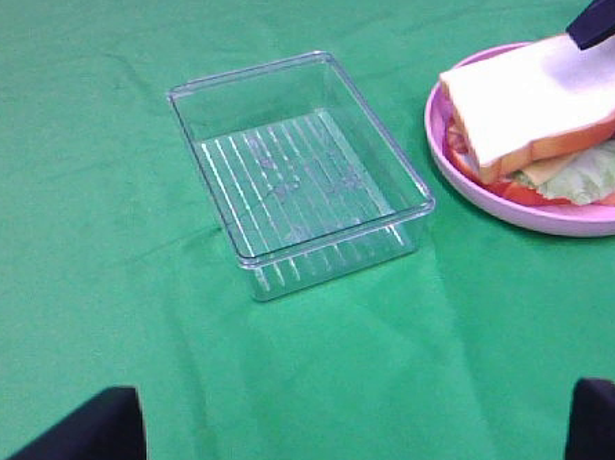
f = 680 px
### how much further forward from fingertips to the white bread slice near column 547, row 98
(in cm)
Close to 38.8 centimetres.

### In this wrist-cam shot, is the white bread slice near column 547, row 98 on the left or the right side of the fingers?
Right, no doubt.

